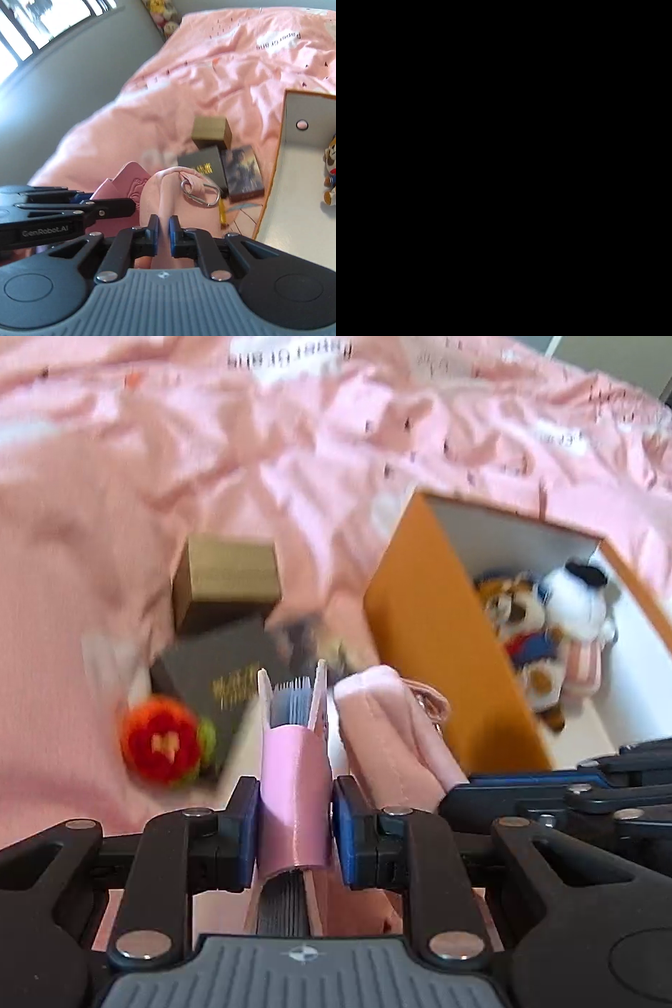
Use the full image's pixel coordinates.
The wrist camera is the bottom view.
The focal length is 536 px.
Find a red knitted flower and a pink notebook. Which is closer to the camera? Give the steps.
Red knitted flower: pixel (162, 743), depth ≈ 24.9 cm
Pink notebook: pixel (292, 756), depth ≈ 13.7 cm
Comparison: 13.7 < 24.9
Closer to the camera: pink notebook
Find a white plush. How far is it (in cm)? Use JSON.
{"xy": [578, 599], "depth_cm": 40.5}
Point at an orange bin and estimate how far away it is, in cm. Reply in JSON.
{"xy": [435, 629], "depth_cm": 33.2}
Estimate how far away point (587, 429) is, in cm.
87.7
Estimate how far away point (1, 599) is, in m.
0.205
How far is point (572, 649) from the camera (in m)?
0.405
